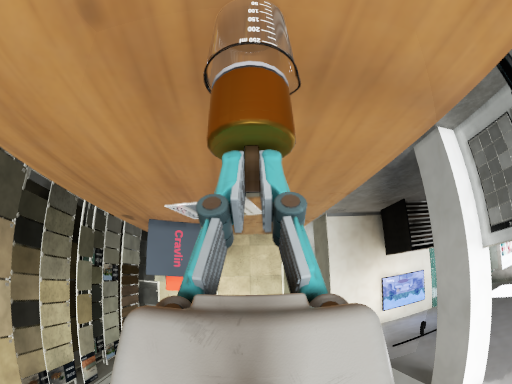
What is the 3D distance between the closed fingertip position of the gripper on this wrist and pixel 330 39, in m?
0.18

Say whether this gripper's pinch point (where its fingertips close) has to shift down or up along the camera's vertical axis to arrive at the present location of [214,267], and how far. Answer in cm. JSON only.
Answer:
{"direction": "down", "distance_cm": 3.6}

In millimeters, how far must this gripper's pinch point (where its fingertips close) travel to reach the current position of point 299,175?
427

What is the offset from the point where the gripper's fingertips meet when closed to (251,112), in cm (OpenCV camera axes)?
(0.0, -3.5, -1.8)

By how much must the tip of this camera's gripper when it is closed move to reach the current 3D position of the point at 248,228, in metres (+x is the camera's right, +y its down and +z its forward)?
(-0.037, 0.195, 1.076)

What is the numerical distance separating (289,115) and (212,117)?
0.147ft

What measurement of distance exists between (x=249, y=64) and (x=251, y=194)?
0.261ft

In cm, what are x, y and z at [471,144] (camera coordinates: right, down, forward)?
(199.7, -44.0, 151.4)

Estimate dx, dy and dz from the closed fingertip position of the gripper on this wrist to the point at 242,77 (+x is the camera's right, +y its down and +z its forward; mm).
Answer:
(-6, -61, -9)

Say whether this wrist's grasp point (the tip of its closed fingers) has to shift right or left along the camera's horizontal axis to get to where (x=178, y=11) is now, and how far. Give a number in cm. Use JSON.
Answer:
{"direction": "left", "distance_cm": 6.9}

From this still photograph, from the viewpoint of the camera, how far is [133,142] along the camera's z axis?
381 mm

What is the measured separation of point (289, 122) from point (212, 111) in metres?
0.05

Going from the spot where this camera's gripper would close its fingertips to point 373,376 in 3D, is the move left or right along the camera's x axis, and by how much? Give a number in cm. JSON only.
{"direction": "right", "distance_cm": 2.8}

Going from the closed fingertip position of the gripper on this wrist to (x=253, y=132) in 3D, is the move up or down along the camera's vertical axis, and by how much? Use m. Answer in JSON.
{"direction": "up", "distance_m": 0.026}

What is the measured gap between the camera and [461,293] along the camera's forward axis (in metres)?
1.35

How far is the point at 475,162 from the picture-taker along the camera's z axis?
1.49 meters

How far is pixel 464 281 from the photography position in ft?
4.41

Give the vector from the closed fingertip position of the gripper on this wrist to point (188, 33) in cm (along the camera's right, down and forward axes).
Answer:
(-6.5, -15.0, 5.4)

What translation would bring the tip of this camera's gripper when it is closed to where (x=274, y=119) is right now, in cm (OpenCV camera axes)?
(1.2, -3.2, -1.5)

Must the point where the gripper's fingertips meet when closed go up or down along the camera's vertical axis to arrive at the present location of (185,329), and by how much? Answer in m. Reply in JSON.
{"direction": "down", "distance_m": 0.039}
